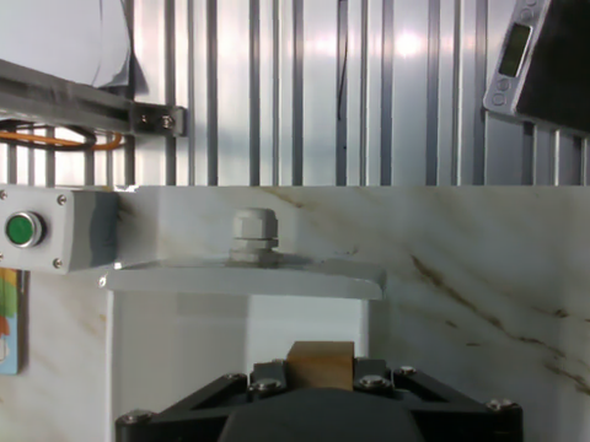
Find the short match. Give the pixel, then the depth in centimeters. I can't see the short match here.
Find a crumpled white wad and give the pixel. I don't see a crumpled white wad.
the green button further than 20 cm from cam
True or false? True
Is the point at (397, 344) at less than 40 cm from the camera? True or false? False
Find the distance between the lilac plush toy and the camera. I can't see the lilac plush toy here.
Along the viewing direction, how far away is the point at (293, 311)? 39.6 cm
